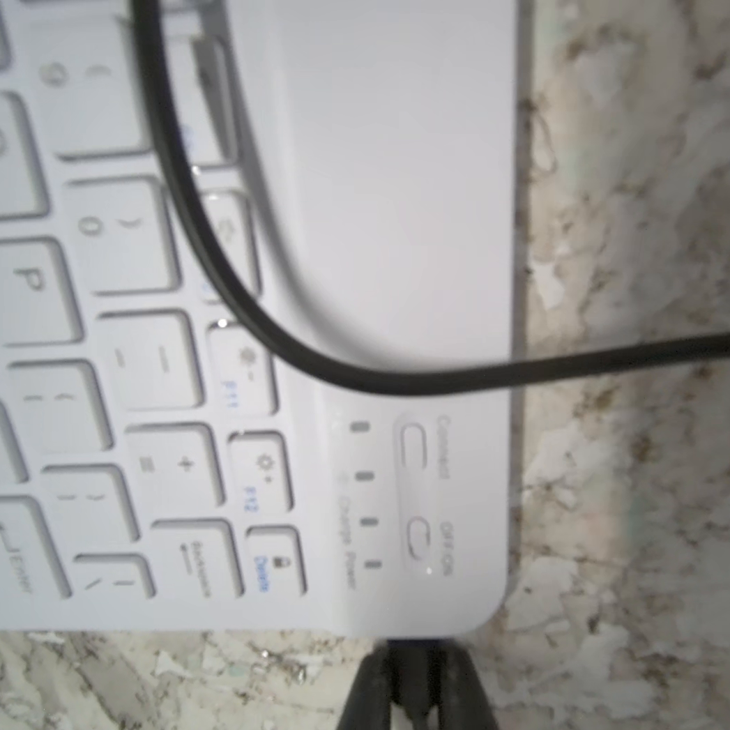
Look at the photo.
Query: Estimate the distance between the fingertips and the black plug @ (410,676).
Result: about 0.4 cm
